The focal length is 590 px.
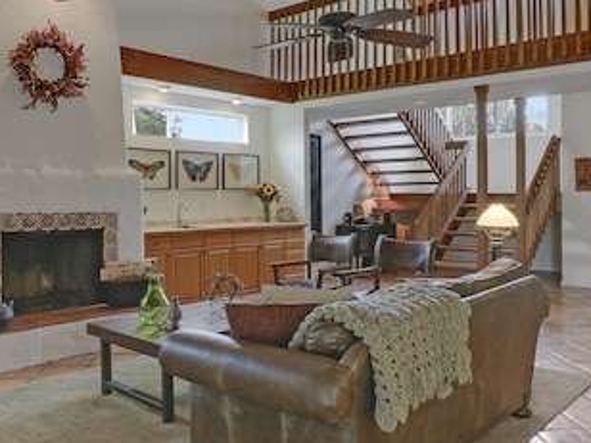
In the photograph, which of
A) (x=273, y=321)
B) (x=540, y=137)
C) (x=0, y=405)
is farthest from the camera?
(x=540, y=137)

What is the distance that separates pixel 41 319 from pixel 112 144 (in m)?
1.65

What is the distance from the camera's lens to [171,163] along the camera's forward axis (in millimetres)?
7059

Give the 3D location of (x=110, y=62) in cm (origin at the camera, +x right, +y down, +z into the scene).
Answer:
(-170, -145, 516)

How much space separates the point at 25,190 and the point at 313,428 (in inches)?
136

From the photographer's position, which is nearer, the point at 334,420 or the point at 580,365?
the point at 334,420

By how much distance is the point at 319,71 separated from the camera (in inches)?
307

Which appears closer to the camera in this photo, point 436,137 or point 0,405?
point 0,405

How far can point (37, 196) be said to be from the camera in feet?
15.3

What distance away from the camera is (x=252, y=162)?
8.11 m

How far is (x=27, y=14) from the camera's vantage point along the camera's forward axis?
4581 mm

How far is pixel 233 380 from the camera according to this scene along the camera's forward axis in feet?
7.45

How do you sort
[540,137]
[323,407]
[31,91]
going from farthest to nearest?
1. [540,137]
2. [31,91]
3. [323,407]

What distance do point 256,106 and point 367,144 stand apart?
284 cm

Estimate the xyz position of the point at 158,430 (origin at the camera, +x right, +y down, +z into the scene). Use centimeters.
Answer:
(-77, 115, 324)

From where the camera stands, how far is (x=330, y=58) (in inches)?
190

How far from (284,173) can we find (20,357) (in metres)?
4.71

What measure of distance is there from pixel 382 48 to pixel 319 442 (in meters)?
6.36

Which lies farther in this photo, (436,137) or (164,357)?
(436,137)

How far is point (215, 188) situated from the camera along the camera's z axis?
766 cm

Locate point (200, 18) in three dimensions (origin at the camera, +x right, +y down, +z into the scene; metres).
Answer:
(-1.26, -2.67, 7.49)

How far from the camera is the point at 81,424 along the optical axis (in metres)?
3.28

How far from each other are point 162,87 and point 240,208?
6.96 feet
